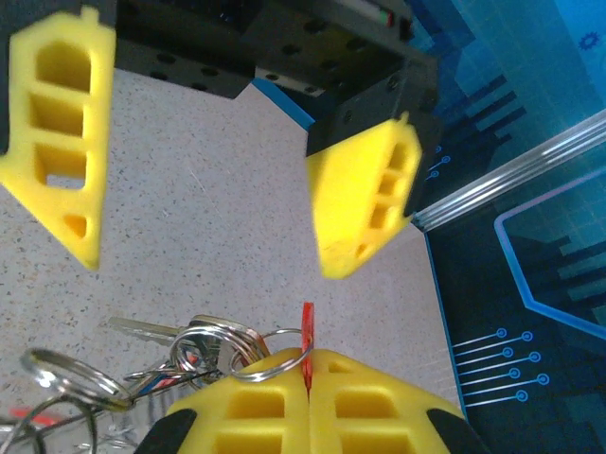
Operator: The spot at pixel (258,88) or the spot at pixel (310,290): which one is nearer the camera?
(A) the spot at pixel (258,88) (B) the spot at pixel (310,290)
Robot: (B)
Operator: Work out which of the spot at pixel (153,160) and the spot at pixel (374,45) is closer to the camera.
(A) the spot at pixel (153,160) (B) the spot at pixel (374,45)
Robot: (B)
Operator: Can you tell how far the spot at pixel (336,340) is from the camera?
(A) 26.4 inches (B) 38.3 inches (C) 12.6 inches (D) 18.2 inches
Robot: (D)
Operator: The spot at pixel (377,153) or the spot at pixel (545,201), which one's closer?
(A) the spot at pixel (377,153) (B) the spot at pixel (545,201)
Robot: (A)
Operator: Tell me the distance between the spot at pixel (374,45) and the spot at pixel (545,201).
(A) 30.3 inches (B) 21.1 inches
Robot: (A)
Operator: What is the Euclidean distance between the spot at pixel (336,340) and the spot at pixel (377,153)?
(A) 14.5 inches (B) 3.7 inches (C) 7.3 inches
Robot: (A)
